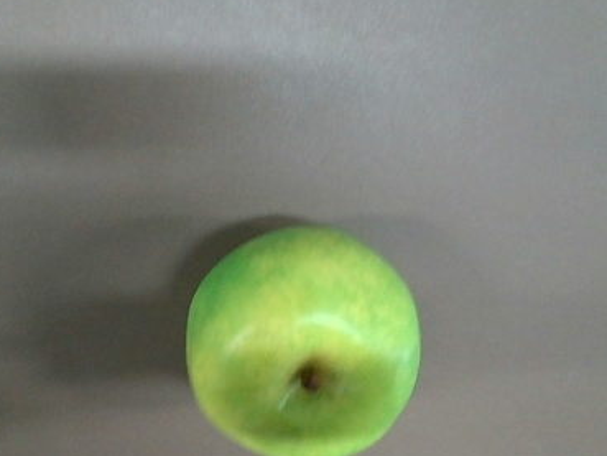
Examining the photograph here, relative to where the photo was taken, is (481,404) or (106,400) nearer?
(106,400)

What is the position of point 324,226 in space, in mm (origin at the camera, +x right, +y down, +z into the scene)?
(8, 0, 257)

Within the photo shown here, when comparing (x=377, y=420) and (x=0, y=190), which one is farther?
(x=0, y=190)

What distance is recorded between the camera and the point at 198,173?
24.5 centimetres

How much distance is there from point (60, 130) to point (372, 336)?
13.6 cm

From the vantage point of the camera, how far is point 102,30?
22.9 cm

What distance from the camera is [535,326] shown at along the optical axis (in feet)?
0.923

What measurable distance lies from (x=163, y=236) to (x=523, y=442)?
0.190 meters

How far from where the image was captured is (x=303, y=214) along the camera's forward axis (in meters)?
0.255

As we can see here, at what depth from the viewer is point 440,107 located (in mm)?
253

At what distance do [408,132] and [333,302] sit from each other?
87 millimetres

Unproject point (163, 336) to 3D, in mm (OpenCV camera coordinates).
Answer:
(-57, 45, 258)

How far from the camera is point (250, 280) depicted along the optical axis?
0.204 m

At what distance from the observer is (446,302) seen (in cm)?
27.3

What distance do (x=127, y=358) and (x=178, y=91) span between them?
109 millimetres

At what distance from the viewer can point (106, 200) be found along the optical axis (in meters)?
0.242

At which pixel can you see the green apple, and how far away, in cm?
(305, 348), 19.9 cm

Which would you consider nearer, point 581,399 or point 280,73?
point 280,73
